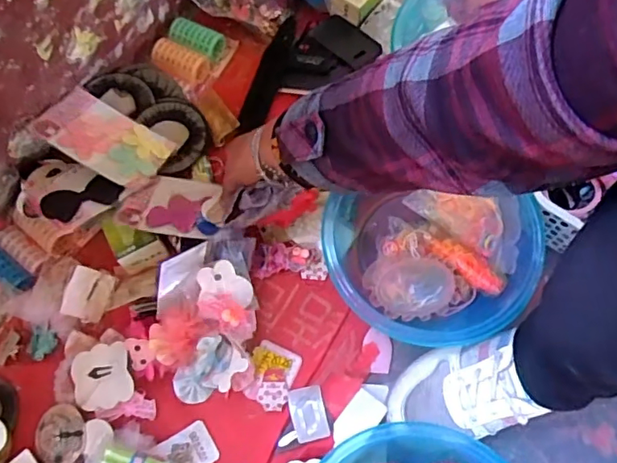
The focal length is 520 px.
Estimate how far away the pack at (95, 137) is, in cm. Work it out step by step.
Edges: (48, 108), (157, 171)
Actual size ≈ 15.1 cm
Apparent size = √((157 − 48)² + (171 − 108)²) = 126 px
Distance from the camera = focal length × actual size / apparent size = 520 × 15.1 / 126 = 62.3 cm
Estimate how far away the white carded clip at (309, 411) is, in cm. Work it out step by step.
Edges: (302, 387), (314, 441)
Actual size ≈ 5.8 cm
Apparent size = √((314 − 302)² + (441 − 387)²) = 55 px
Distance from the camera = focal length × actual size / apparent size = 520 × 5.8 / 55 = 54.8 cm
